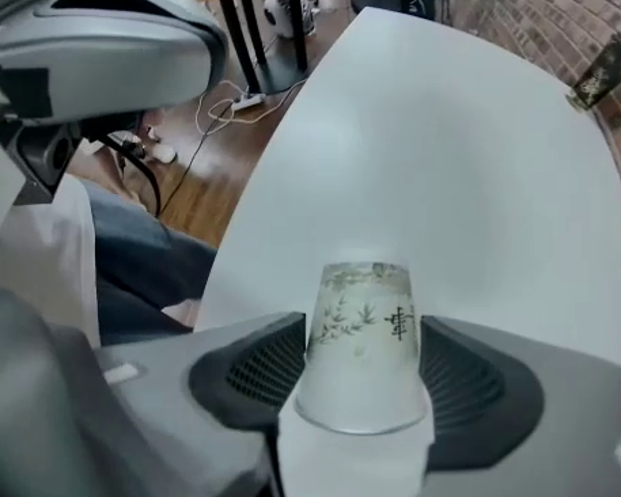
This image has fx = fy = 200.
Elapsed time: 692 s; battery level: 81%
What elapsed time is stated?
692 s.
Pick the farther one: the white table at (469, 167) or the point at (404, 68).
The point at (404, 68) is further.
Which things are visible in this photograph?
The photograph shows a white table, a pale cup with a printed plant design, a gripper, a dark patterned object near a brick wall, part of a seated person, and cables on a wooden floor.
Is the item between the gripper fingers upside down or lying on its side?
Upside down.
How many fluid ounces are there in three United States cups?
There are 24 United States fluid ounces in three United States cups.
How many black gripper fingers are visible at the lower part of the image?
Two black gripper fingers are visible.
